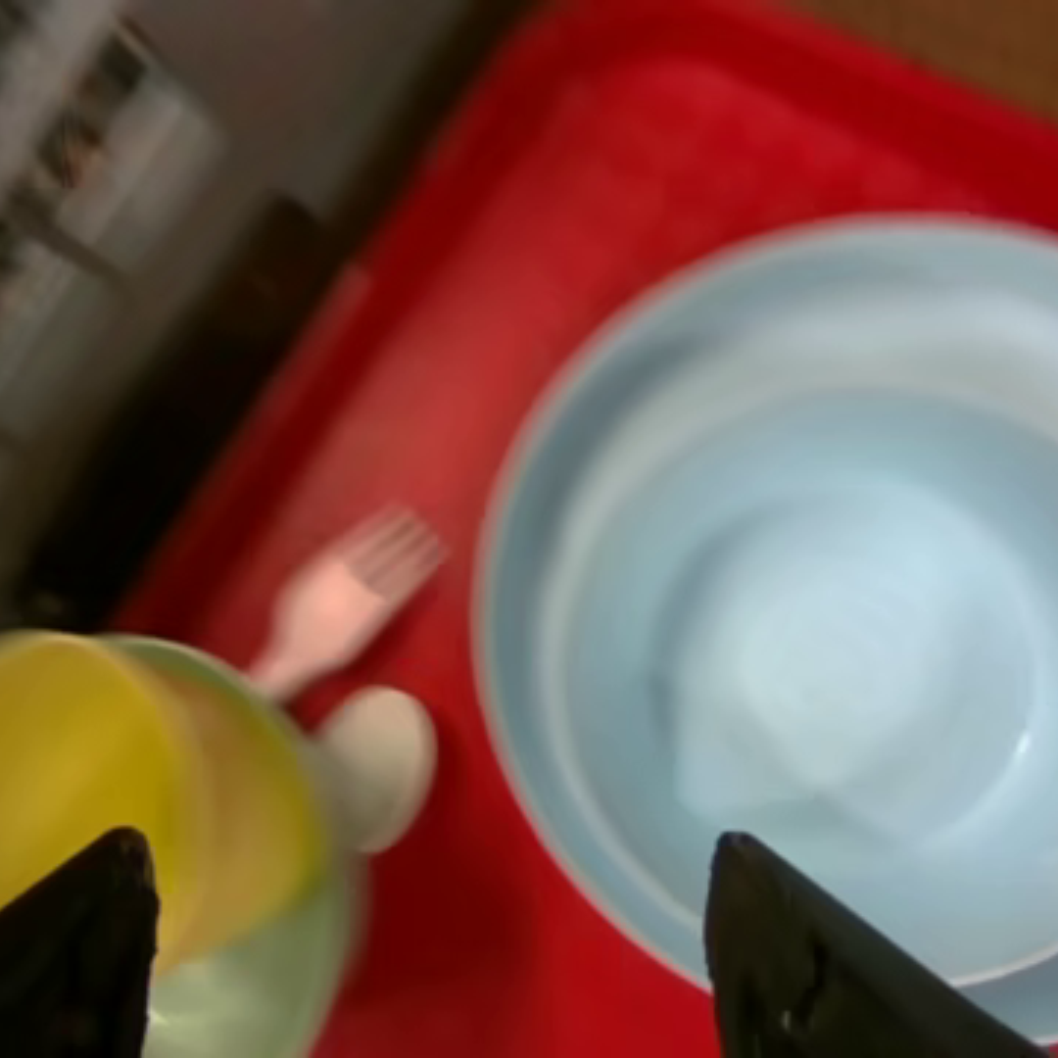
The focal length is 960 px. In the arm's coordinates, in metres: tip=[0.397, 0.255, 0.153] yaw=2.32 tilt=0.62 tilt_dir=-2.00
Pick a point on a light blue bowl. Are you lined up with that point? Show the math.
Light blue bowl: at (844, 318)
Going straight down, the gripper lands at: (591, 748)
Offset right in the picture ≈ 0.063 m
Offset up in the picture ≈ 0.103 m
Picture right, in the arm's axes = (cos(yaw), sin(yaw)) = (cos(2.32), sin(2.32)) = (-0.681, 0.732)
Picture up, in the arm's axes = (-sin(yaw), cos(yaw)) = (-0.732, -0.681)
Move = offset right * picture right + offset up * picture up = 0.063 * (-0.681, 0.732) + 0.103 * (-0.732, -0.681) = (-0.118, -0.024) m
Goal = tip + move = (0.397, 0.255) + (-0.118, -0.024) = (0.279, 0.231) m
Length of the move = sqrt((-0.118)^2 + (-0.024)^2) = 0.120 m
Lined up (within 0.02 m)? 0.120 >= 0.02, so no
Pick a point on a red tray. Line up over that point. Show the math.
Red tray: at (677, 127)
Going straight down, the gripper lands at: (591, 748)
Offset right in the picture ≈ 0.026 m
Offset up in the picture ≈ 0.167 m
Picture right, in the arm's axes = (cos(yaw), sin(yaw)) = (cos(2.32), sin(2.32)) = (-0.681, 0.732)
Picture up, in the arm's axes = (-sin(yaw), cos(yaw)) = (-0.732, -0.681)
Move = offset right * picture right + offset up * picture up = 0.026 * (-0.681, 0.732) + 0.167 * (-0.732, -0.681) = (-0.140, -0.095) m
Goal = tip + move = (0.397, 0.255) + (-0.140, -0.095) = (0.257, 0.160) m
Length of the move = sqrt((-0.140)^2 + (-0.095)^2) = 0.169 m
Lined up before the move (within 0.02 m)? 0.169 >= 0.02, so no
